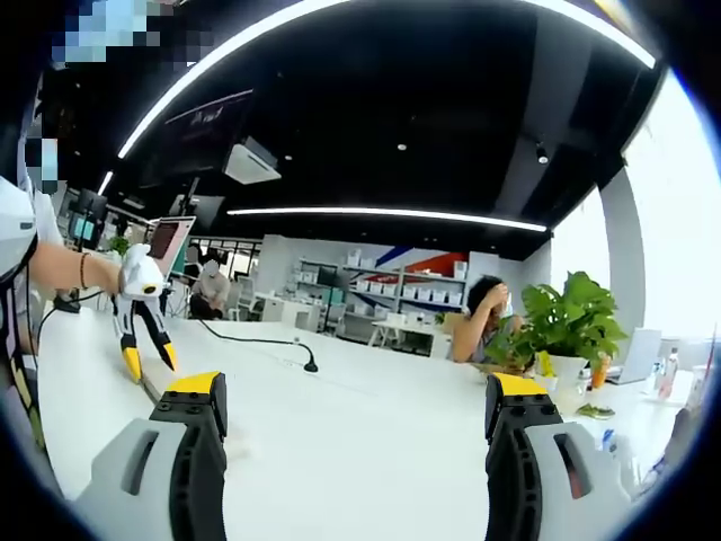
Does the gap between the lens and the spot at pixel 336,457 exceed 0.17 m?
Yes.

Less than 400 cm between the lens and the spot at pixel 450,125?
Yes.

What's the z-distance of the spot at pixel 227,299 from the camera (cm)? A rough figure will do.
I'd say 238 cm.

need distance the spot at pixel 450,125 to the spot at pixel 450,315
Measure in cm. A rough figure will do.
My estimate is 229 cm.

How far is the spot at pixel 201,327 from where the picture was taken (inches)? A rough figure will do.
It's 27 in away.

